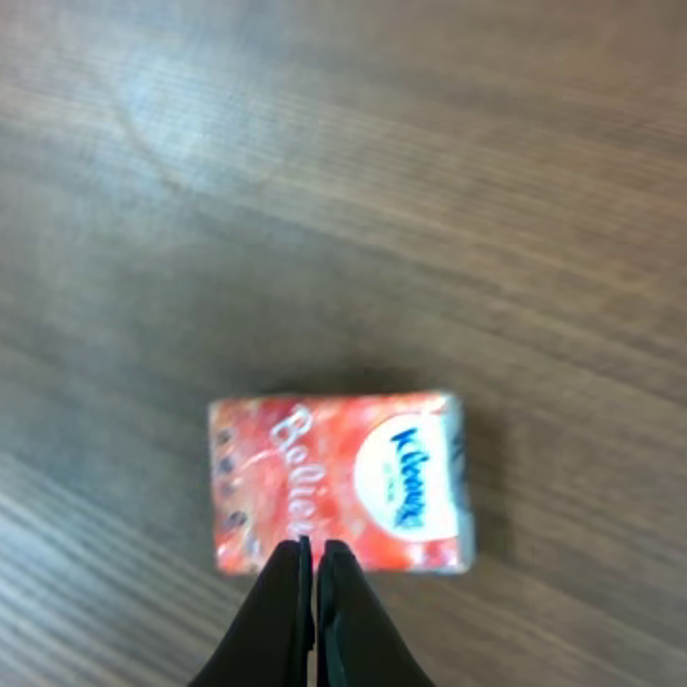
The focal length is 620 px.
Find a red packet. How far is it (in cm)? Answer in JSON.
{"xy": [338, 466], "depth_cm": 16.8}
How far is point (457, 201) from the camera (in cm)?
19.7
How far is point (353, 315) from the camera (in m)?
0.204
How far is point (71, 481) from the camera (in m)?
0.230
